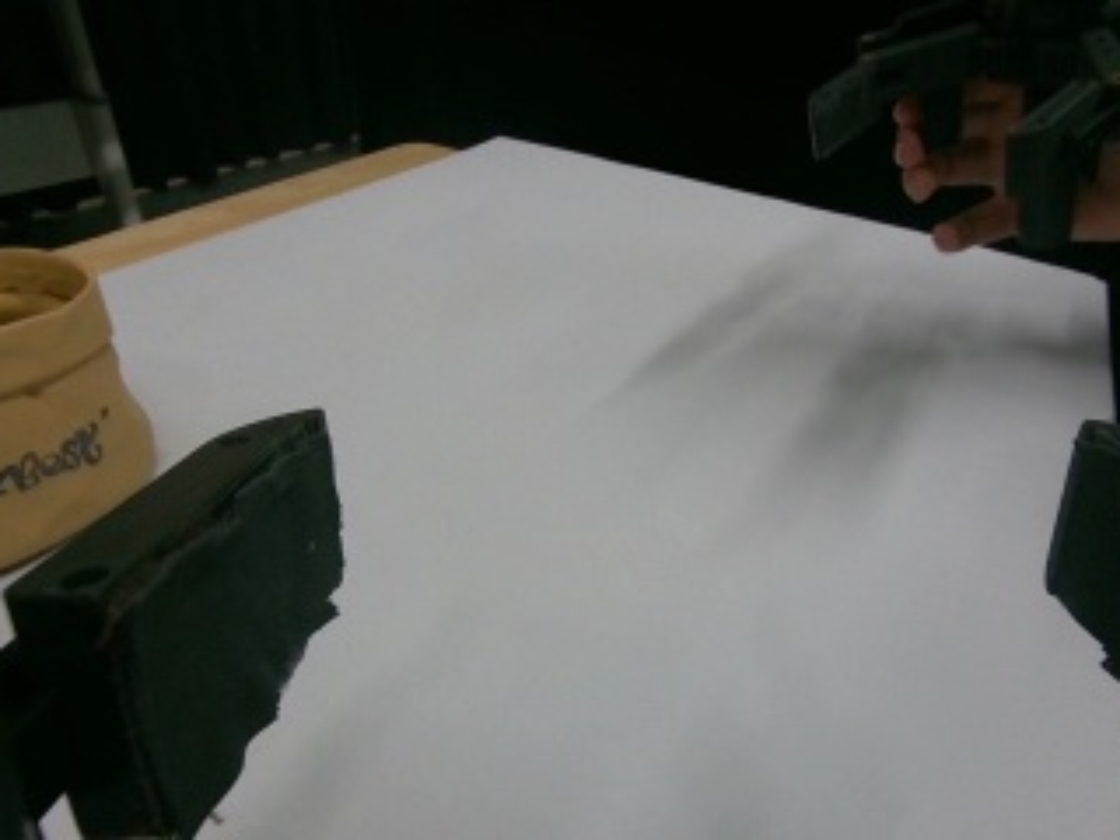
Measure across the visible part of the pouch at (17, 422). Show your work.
Actual span ~ 10.4 cm
Opposite edges: (17, 250), (17, 565)
Apparent span = 565 - 250 = 315 px
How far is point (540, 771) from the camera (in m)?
0.198
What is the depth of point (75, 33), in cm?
135.5
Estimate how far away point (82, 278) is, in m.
0.245
